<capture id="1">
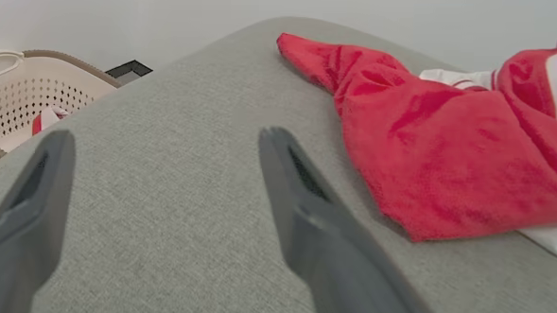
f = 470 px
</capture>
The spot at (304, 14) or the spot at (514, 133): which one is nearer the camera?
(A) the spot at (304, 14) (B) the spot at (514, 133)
(B) the spot at (514, 133)
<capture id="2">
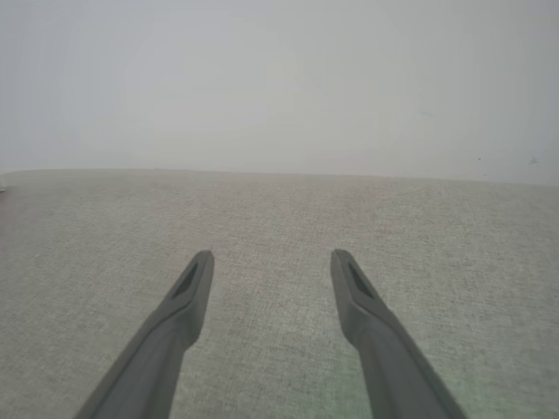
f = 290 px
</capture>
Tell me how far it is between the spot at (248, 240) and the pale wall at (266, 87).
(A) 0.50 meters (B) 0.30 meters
(B) 0.30 meters
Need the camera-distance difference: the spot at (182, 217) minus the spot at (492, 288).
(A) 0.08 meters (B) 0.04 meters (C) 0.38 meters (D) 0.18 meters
(A) 0.08 meters
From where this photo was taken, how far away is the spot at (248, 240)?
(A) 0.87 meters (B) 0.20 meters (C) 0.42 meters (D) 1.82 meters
(B) 0.20 meters
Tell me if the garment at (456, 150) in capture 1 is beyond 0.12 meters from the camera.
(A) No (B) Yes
(B) Yes
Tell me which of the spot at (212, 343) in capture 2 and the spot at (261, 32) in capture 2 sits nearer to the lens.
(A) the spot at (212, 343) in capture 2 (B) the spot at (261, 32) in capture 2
(A) the spot at (212, 343) in capture 2
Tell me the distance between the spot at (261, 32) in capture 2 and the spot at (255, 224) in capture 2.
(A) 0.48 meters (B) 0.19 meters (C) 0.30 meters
(C) 0.30 meters
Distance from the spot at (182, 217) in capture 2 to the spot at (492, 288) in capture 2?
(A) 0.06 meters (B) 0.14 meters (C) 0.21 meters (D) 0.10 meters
(C) 0.21 meters
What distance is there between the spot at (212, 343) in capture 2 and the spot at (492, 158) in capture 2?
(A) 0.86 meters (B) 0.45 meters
(B) 0.45 meters
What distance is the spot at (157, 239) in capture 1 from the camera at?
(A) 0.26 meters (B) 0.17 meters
(A) 0.26 meters
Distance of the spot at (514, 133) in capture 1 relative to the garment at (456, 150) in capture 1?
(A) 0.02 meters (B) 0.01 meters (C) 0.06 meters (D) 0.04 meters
(D) 0.04 meters
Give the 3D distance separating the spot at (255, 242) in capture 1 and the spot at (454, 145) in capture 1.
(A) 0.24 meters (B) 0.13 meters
(B) 0.13 meters
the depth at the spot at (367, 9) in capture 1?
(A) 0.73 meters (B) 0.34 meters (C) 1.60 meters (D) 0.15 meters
(A) 0.73 meters
